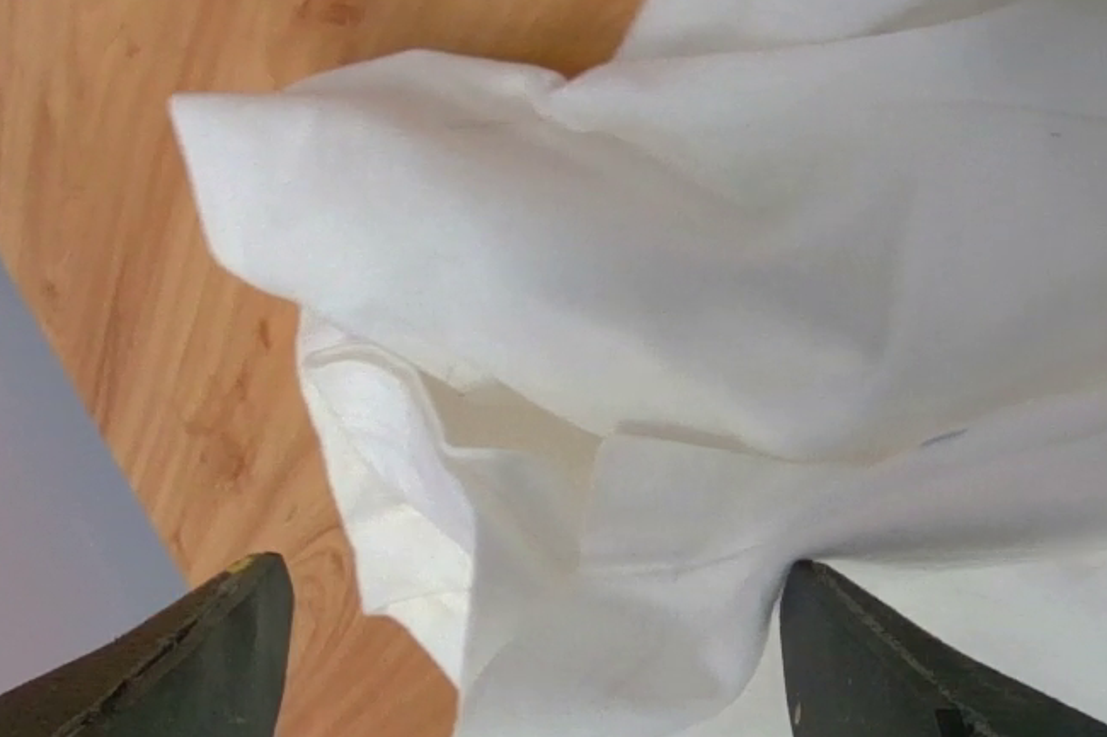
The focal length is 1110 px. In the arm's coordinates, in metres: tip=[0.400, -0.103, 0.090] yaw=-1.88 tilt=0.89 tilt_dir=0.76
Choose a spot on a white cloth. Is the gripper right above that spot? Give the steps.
White cloth: at (1038, 273)
Spot straight below the gripper: (703, 500)
Offset right in the image ~ 0.032 m
Offset up in the image ~ 0.040 m
Image right, in the arm's axes = (cos(yaw), sin(yaw)) = (cos(-1.88), sin(-1.88)) = (-0.304, -0.953)
Image up, in the arm's axes = (-sin(yaw), cos(yaw)) = (0.953, -0.304)
Move = offset right * image right + offset up * image up = 0.032 * (-0.304, -0.953) + 0.040 * (0.953, -0.304) = (0.028, -0.043) m
Target = tip + move = (0.400, -0.103) + (0.028, -0.043) = (0.428, -0.146) m
Distance to move = sqrt(0.028**2 + (-0.043)**2) = 0.051 m
Lined up (within 0.02 m)? 0.051 >= 0.02, so no
